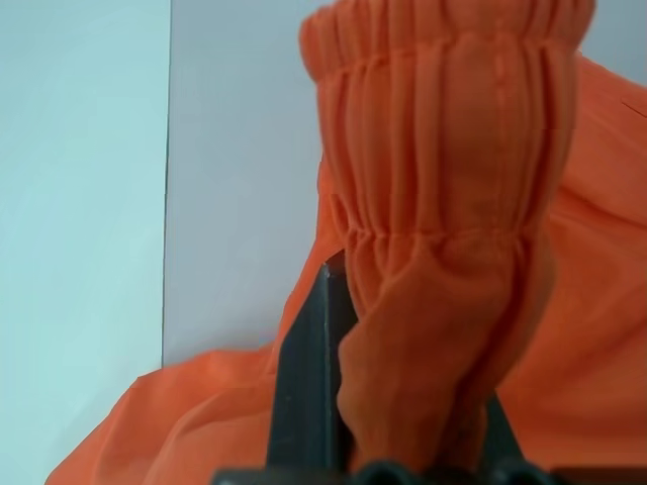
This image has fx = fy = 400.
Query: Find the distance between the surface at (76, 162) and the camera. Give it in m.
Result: 0.362
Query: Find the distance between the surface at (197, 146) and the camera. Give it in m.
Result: 0.319
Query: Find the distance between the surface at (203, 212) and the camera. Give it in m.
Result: 0.296
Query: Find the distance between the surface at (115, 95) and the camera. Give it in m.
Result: 0.375
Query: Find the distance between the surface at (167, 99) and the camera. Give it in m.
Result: 0.351
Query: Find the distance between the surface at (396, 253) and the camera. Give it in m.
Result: 0.063
